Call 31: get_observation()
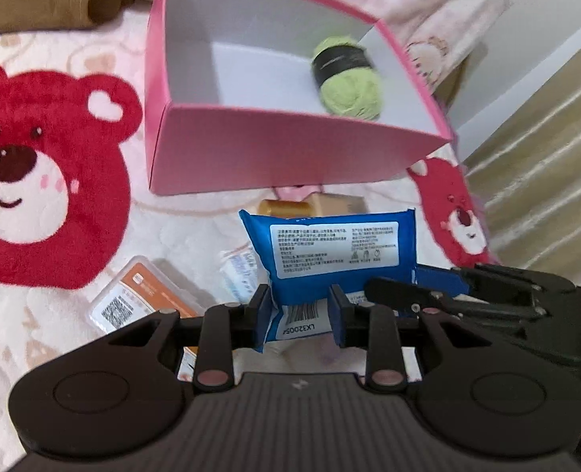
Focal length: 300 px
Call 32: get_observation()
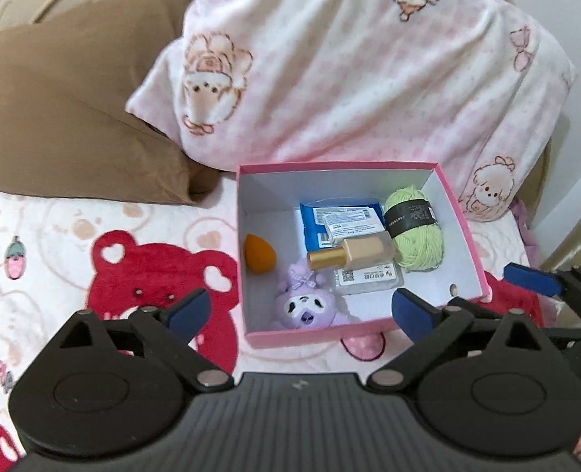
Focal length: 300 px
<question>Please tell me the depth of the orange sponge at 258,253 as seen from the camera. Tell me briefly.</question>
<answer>0.380 metres, roughly.</answer>
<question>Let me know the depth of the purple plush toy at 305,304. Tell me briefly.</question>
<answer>Looks like 0.345 metres.</answer>
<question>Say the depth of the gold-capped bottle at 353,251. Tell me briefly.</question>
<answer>It's about 0.355 metres away.</answer>
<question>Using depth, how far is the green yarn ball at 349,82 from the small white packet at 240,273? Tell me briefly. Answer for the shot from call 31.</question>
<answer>Somewhere around 0.246 metres.</answer>
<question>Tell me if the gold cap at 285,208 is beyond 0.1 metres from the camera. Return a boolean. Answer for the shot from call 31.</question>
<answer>True</answer>
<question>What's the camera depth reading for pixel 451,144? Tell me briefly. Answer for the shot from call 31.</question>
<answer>0.490 metres from the camera.</answer>
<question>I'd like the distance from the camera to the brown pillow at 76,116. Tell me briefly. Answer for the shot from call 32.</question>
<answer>Around 0.352 metres.</answer>
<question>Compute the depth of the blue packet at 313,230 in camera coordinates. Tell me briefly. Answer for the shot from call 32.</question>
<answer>Approximately 0.414 metres.</answer>
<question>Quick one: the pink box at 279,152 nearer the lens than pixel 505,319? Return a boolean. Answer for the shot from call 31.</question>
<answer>False</answer>
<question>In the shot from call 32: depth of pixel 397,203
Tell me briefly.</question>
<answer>Estimated at 0.400 metres.</answer>
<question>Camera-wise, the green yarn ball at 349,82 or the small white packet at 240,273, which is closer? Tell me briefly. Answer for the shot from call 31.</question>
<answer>The small white packet sits closer.</answer>
